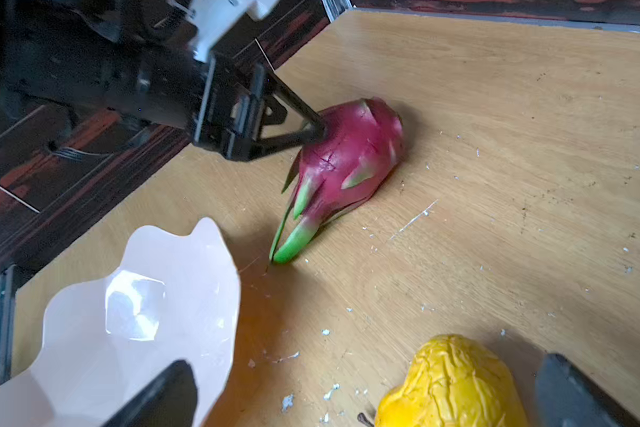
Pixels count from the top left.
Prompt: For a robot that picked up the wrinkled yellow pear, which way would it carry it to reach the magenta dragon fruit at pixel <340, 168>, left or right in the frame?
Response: Left.

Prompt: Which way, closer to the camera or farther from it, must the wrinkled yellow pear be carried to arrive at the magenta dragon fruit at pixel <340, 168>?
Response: Farther.

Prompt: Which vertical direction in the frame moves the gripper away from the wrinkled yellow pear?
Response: Up.

